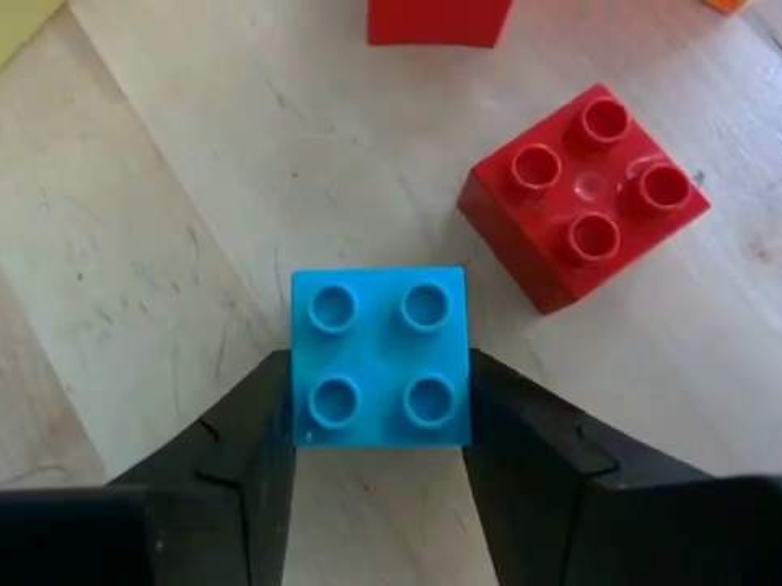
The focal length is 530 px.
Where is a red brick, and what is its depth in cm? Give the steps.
Position in the image: (585, 196)
Endpoints: (530, 127), (627, 266)
Size in pixels = sqrt((627 - 530)^2 + (266 - 127)^2) = 169 px
Real size ≈ 2.9 cm
Distance = focal length * real size / size in pixels = 530 * 2.9 / 169 = 9.1 cm
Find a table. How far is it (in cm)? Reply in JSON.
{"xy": [62, 310], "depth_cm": 11.5}
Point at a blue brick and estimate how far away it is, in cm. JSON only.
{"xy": [382, 357], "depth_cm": 8.9}
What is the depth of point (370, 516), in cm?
10.3
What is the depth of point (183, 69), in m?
0.124
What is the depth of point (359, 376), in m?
0.089
